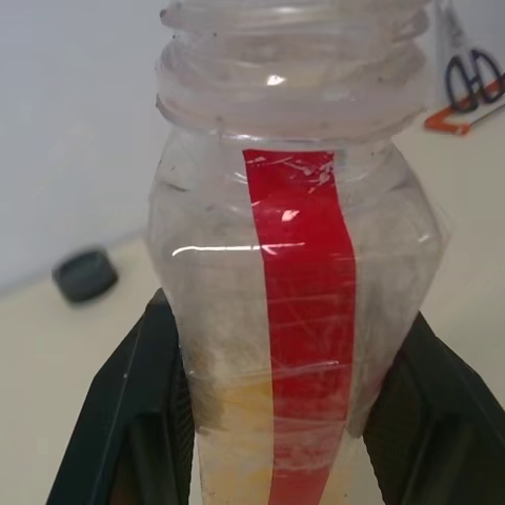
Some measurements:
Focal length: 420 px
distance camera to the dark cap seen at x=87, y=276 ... 42 centimetres
